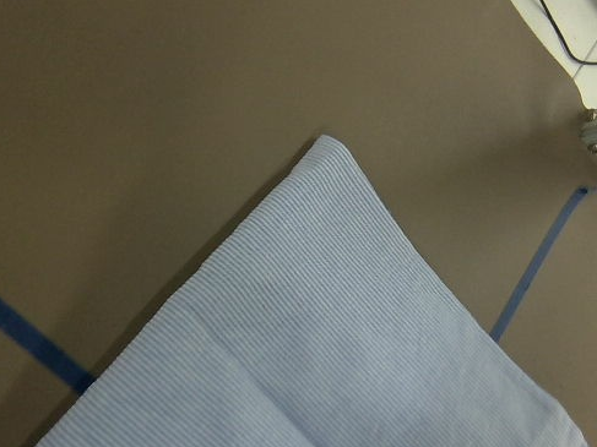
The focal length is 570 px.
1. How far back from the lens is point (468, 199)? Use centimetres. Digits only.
40.6
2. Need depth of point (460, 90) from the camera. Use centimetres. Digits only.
41.4
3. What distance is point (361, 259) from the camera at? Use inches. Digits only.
13.9
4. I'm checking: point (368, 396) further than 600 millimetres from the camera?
Nope
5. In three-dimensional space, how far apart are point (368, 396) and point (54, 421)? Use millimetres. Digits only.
172
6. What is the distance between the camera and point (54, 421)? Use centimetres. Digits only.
26.5
